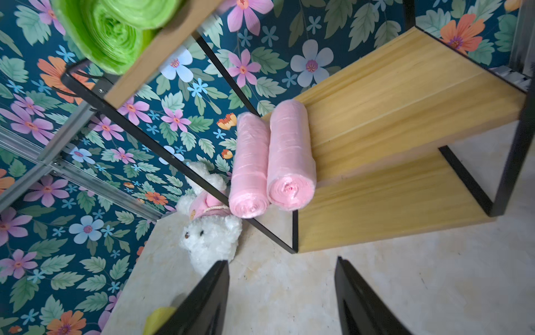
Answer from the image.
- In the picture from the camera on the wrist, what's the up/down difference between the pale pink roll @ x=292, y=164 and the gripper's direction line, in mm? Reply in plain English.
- Aligning the fingers with the pale pink roll @ x=292, y=164, as seen in the wrist camera, takes a vertical move of 9 millimeters up.
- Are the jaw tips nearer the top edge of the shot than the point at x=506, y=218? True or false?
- False.
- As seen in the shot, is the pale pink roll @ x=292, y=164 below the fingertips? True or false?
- False.
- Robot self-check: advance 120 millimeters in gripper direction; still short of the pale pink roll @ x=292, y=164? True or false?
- False.
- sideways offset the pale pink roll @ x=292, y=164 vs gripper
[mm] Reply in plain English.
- Taken left-right from the claw, the pale pink roll @ x=292, y=164 is located 10 millimeters to the right.
